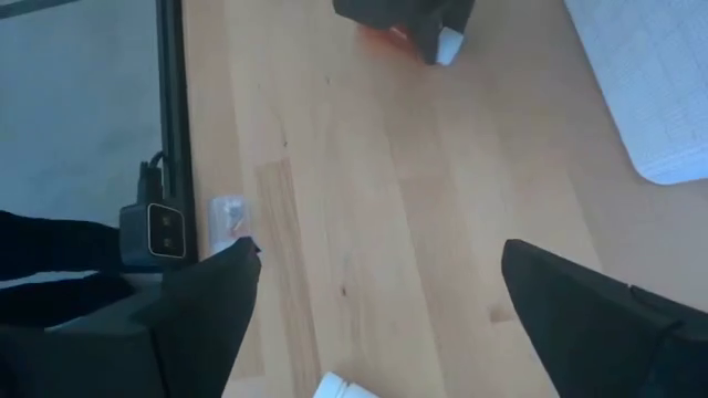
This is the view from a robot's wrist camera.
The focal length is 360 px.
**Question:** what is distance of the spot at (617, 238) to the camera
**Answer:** Roughly 0.282 m

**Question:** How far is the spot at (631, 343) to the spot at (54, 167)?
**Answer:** Roughly 1.680 m

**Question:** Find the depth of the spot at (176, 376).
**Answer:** Roughly 0.064 m

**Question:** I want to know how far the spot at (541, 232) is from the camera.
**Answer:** Roughly 0.290 m

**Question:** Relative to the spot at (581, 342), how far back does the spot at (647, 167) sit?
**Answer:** Roughly 0.204 m

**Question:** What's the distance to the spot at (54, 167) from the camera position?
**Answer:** Roughly 1.289 m

